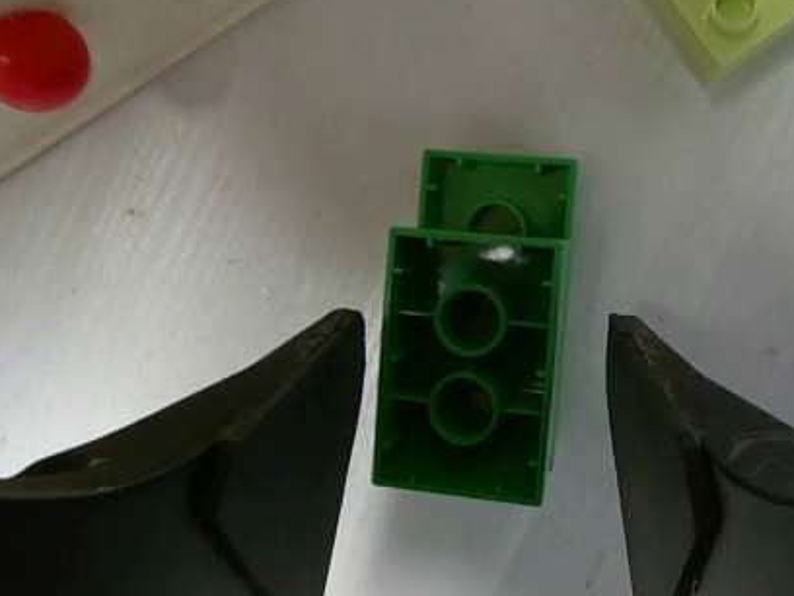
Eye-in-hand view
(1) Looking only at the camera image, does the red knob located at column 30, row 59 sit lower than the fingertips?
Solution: No
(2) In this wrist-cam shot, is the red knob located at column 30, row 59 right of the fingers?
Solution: No
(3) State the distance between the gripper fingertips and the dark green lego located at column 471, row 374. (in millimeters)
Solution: Approx. 14 millimeters
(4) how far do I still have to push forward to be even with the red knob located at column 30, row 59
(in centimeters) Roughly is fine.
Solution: Approx. 3 centimeters
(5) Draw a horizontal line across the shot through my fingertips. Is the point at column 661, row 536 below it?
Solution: Yes
